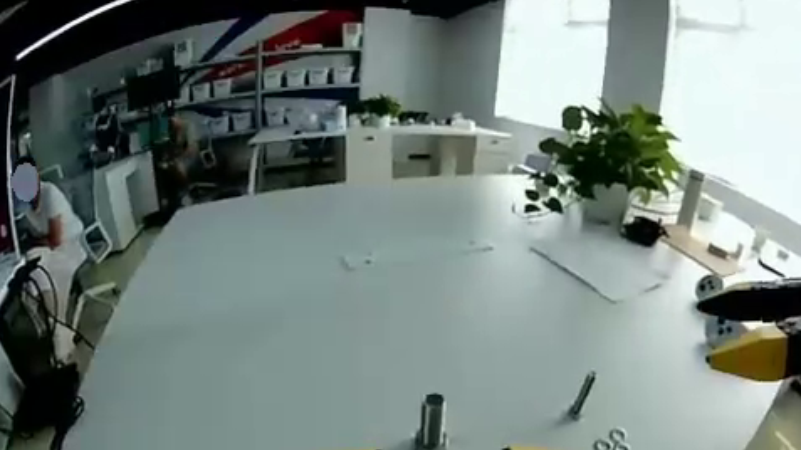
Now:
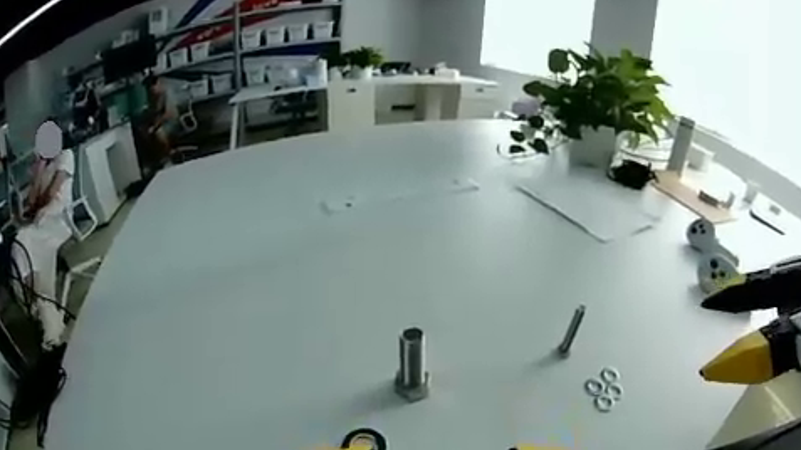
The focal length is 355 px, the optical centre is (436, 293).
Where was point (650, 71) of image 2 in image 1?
[661, 126]
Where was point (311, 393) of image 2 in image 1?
[332, 448]
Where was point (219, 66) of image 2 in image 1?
[240, 104]
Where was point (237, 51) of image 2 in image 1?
[259, 90]
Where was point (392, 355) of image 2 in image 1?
[410, 414]
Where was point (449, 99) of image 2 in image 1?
[465, 151]
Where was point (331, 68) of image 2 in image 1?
[350, 114]
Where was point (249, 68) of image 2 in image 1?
[269, 108]
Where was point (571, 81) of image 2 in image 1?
[585, 138]
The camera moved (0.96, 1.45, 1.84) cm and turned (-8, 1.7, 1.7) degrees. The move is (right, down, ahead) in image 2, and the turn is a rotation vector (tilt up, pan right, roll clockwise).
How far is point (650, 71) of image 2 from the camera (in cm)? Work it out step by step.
Same point in image 1: (661, 126)
Lens distortion: too large to triangulate
Estimated depth ≈ 67.6 cm
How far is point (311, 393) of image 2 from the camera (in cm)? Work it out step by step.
Same point in image 1: (332, 448)
Lens distortion: too large to triangulate
Estimated depth ≈ 29.3 cm
